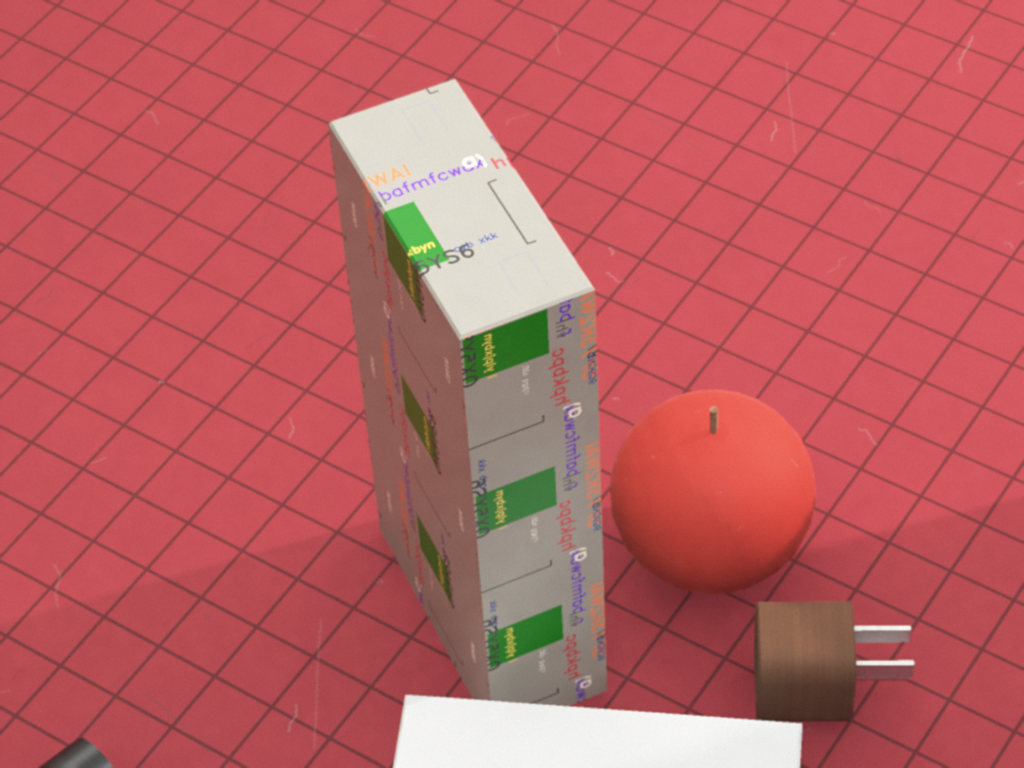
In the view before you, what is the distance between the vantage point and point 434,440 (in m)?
0.775

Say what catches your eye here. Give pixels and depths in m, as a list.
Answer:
- charger (816, 660): 0.820 m

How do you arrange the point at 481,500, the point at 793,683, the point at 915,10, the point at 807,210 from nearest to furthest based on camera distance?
the point at 481,500
the point at 793,683
the point at 807,210
the point at 915,10

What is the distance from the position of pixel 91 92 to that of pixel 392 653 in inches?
11.26

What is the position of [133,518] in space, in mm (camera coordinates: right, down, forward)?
(-123, 44, 906)

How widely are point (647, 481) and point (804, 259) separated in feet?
0.517

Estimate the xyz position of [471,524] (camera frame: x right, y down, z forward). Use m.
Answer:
(-0.011, 0.039, 0.769)

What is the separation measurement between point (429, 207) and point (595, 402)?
0.069m

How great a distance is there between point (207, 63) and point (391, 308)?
1.012 feet

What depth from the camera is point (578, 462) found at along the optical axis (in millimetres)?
765

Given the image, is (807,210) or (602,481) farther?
(807,210)

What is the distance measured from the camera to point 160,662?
0.868 metres

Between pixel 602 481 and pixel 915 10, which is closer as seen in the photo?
pixel 602 481

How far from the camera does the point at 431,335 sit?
734 mm

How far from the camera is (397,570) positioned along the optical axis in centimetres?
88.8

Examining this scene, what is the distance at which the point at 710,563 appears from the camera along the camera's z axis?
841 millimetres

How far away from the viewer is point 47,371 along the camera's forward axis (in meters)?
0.950

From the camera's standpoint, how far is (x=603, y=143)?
1.010 meters
